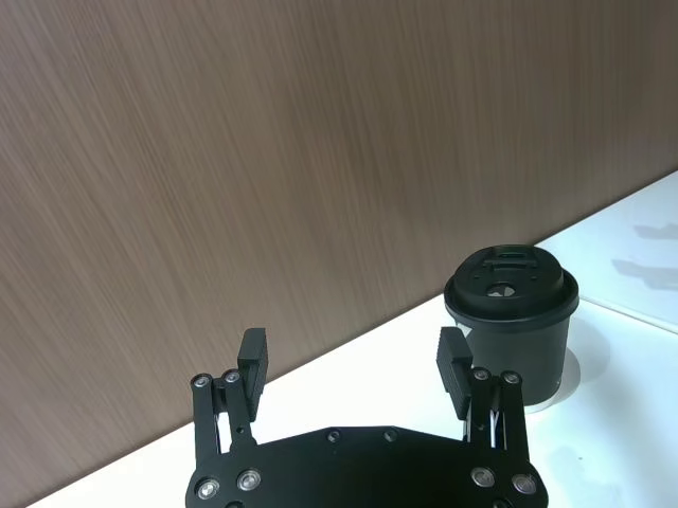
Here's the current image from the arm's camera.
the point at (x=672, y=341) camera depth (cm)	34
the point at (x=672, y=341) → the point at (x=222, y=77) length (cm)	42
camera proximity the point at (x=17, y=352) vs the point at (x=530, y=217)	point at (x=17, y=352)
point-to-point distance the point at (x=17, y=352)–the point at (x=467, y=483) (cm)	35
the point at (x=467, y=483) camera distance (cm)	11
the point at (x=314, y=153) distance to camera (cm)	37
